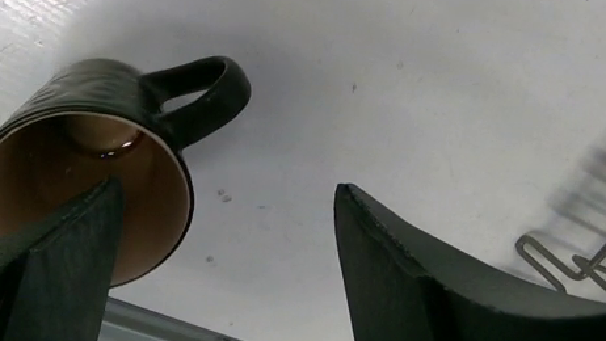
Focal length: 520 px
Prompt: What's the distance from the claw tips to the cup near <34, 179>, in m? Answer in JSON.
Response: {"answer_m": 0.084}

